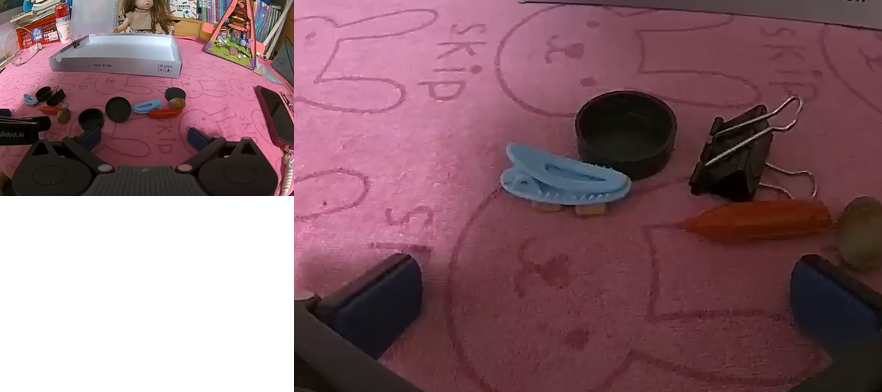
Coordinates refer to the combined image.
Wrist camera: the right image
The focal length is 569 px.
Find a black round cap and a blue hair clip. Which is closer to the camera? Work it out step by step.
Black round cap: pixel (625, 132), depth ≈ 19.3 cm
Blue hair clip: pixel (563, 180), depth ≈ 17.2 cm
Compare the depths: 17.2 < 19.3
Closer to the camera: blue hair clip
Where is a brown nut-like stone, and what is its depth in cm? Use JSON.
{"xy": [867, 231], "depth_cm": 15.3}
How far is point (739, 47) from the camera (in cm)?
24.2
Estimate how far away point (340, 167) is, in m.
0.19
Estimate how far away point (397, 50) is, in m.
0.24
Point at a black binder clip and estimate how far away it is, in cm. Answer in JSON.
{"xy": [737, 150], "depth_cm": 17.9}
